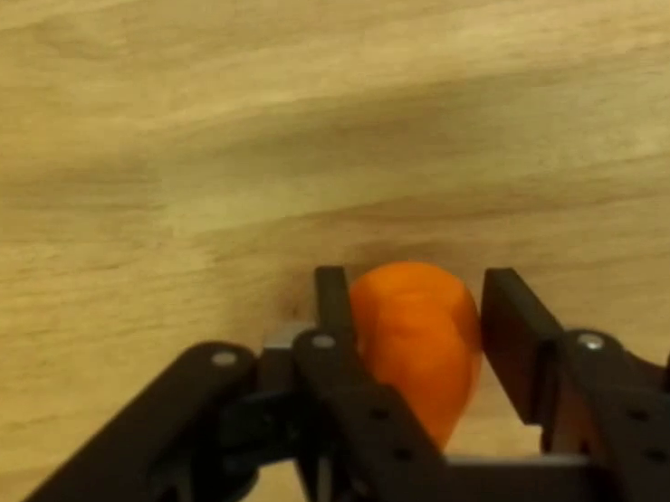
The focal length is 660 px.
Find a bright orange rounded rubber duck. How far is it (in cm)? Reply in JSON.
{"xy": [415, 309], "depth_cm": 16.4}
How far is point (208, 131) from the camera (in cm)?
21.4
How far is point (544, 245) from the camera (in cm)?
21.3
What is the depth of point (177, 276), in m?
0.226
